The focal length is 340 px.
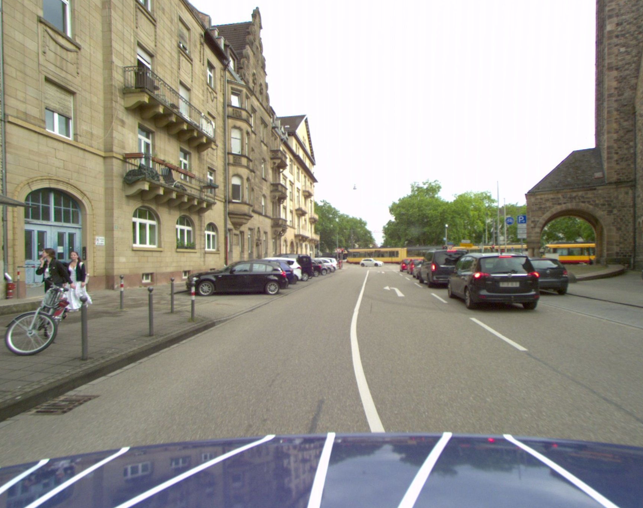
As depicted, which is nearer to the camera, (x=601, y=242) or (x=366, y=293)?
(x=366, y=293)

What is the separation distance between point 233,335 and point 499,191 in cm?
2805

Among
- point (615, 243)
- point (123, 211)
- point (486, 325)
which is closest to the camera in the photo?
point (486, 325)

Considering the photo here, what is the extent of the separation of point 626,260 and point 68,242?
34800 millimetres

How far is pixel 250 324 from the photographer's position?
9055 mm

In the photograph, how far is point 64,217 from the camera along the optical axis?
13.4 meters

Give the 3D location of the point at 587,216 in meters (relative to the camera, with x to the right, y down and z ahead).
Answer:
(24.37, -3.38, 30.79)

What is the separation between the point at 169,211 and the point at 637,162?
3224 cm

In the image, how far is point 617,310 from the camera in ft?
32.4

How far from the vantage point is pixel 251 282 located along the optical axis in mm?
14316

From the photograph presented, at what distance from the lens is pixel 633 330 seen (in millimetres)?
7174

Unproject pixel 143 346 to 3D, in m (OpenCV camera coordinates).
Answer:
(-3.33, 1.74, 6.52)

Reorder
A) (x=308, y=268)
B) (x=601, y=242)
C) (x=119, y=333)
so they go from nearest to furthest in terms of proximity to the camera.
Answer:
(x=119, y=333)
(x=308, y=268)
(x=601, y=242)

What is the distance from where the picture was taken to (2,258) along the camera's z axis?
10256mm

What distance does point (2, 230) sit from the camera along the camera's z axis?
10.3 meters

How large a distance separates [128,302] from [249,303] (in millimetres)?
4026

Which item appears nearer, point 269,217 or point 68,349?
point 68,349

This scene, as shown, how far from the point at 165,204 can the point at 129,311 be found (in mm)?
8548

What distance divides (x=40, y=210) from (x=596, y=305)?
793 inches

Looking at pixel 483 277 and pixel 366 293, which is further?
pixel 366 293

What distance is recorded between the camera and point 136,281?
15.2 metres

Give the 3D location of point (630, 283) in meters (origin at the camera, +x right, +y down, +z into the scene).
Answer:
(15.92, 1.52, 17.17)

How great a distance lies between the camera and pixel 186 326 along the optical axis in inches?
318
